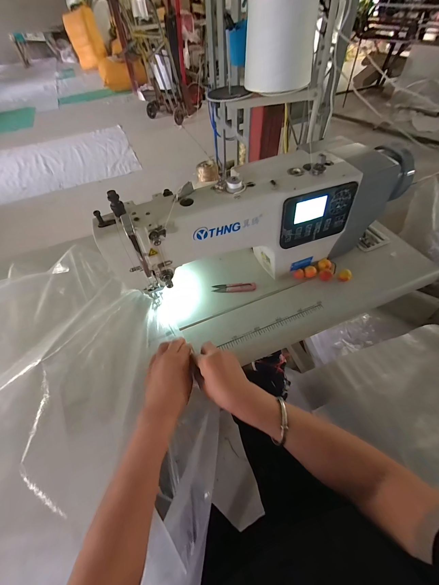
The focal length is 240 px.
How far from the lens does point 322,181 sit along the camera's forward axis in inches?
16.36

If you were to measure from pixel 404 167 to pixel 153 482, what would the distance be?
0.68 metres

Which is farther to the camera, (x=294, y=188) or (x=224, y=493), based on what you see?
(x=224, y=493)

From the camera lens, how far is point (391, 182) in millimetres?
473

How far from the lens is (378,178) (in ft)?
1.58

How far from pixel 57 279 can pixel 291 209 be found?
0.48 m

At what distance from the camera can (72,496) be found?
344mm

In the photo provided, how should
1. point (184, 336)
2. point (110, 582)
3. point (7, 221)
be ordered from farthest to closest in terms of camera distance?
point (7, 221) > point (184, 336) > point (110, 582)

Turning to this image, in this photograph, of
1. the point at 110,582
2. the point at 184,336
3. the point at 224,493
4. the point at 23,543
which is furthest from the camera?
the point at 224,493

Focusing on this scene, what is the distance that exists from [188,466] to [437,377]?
721 millimetres

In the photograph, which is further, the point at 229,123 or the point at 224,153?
the point at 224,153

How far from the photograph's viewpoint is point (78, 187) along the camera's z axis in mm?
2141

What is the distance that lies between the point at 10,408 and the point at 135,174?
2328 mm

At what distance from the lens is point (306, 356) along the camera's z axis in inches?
42.29

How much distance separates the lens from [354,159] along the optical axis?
49.3 cm

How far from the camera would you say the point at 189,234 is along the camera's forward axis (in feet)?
1.28

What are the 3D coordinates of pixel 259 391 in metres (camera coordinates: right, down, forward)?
(0.062, 0.155, 0.375)

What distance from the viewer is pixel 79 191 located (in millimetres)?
2154

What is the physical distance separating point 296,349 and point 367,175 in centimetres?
79.0

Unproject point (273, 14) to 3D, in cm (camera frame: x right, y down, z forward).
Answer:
(10.6, -54.6, 47.2)

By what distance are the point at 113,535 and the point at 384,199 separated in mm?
686

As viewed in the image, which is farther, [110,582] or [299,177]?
[299,177]

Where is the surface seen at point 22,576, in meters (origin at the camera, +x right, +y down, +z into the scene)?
(-0.240, 0.347, 0.293)
